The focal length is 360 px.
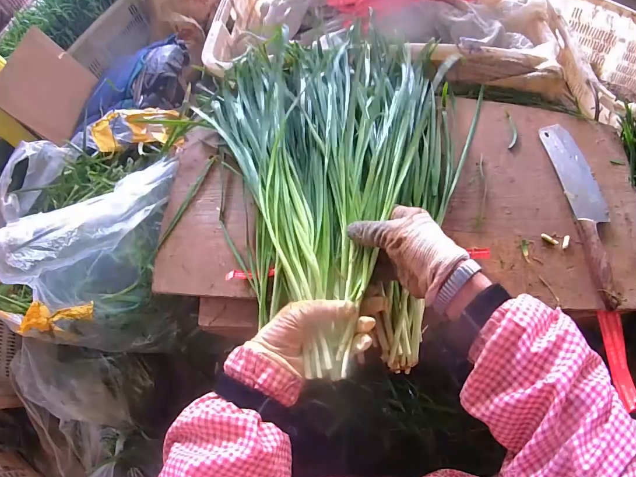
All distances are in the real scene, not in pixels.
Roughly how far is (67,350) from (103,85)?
24.65 inches

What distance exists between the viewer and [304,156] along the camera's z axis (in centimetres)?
43.7

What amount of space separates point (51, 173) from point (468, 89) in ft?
2.632

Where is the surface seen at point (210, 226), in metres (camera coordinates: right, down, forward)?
(-0.153, -0.019, 0.496)

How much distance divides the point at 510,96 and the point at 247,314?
1.757 ft

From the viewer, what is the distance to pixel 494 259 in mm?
410

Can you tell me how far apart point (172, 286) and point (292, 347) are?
24.5cm

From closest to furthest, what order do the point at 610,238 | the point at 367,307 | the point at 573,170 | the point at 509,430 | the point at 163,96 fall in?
the point at 509,430
the point at 367,307
the point at 610,238
the point at 573,170
the point at 163,96

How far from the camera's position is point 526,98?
503 mm

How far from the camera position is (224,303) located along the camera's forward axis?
1.525 feet

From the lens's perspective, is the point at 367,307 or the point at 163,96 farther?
the point at 163,96

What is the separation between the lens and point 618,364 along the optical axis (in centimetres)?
34.1

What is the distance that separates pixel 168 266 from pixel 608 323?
63.7 centimetres

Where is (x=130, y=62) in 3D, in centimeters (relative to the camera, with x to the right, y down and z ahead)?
(-44.0, -42.5, 69.1)

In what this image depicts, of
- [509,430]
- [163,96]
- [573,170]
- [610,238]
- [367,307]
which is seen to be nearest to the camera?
[509,430]

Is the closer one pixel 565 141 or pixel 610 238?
pixel 610 238

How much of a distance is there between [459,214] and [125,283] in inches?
19.16

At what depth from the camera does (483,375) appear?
235 millimetres

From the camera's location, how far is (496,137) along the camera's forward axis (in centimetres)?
47.2

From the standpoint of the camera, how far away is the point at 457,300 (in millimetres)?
278

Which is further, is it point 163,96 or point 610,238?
point 163,96

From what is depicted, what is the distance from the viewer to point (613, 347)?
0.354 meters

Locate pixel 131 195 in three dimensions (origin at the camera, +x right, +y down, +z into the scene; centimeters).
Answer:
(-26.4, -6.6, 45.8)
